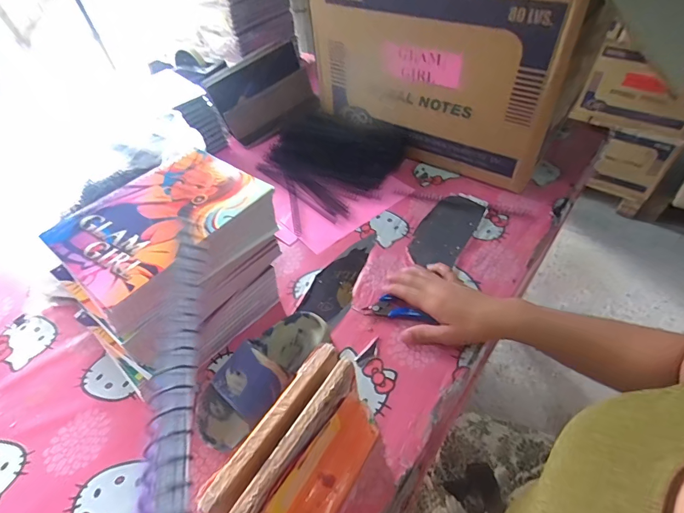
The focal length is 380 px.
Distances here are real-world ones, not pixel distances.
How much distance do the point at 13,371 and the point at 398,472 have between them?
0.488m

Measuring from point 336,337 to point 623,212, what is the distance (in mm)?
1744

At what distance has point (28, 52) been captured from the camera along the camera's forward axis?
1373mm

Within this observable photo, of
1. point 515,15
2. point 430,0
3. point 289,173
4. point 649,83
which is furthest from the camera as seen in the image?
point 649,83

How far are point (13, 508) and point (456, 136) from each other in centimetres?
72.5

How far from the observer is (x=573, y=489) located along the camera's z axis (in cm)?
22.9

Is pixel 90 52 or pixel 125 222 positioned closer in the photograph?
pixel 125 222

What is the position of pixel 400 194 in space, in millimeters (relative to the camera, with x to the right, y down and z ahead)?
(100, -106, 642)

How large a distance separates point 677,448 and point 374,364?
0.280 metres

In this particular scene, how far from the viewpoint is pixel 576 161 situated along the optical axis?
0.685 m

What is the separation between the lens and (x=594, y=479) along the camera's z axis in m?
0.225

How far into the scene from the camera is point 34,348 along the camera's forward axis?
1.622 feet

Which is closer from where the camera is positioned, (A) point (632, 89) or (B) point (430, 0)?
(B) point (430, 0)

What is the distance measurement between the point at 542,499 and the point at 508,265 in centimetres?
32.7

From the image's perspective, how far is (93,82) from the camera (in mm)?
1529

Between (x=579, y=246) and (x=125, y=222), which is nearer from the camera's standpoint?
(x=125, y=222)

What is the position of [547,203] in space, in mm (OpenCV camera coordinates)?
(332, -86, 608)

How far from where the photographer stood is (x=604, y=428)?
0.798ft

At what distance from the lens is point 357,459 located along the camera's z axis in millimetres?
371

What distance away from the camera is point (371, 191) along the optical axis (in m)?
0.650

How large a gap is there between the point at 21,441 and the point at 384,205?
55.9 cm

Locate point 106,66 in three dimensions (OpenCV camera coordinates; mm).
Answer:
(-972, -784, 1547)

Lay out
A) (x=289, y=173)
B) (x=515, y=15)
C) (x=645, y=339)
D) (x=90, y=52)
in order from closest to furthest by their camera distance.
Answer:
(x=645, y=339) → (x=515, y=15) → (x=289, y=173) → (x=90, y=52)
